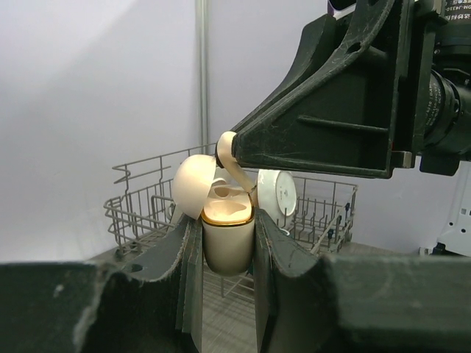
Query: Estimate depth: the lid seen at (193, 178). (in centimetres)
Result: Maybe 10.9 centimetres.
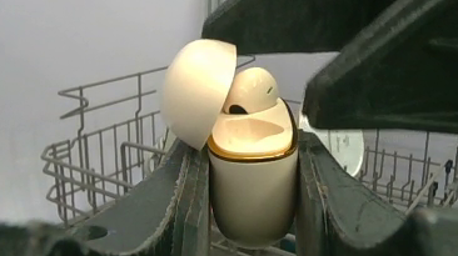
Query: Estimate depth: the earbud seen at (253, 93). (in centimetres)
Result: Maybe 12.3 centimetres.
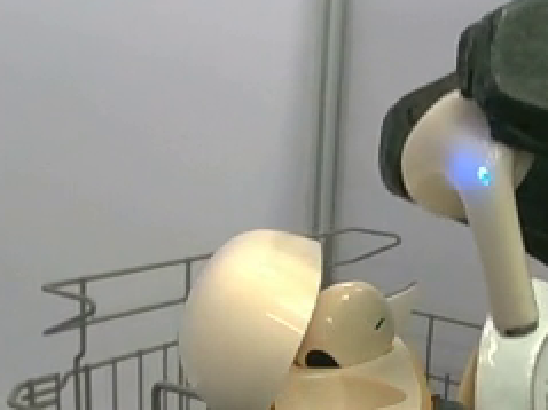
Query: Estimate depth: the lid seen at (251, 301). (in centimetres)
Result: Maybe 10.8 centimetres.
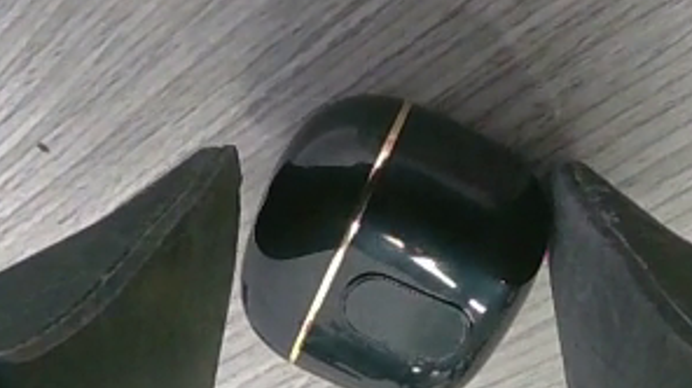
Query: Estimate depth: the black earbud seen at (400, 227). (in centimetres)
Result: Maybe 13.6 centimetres.
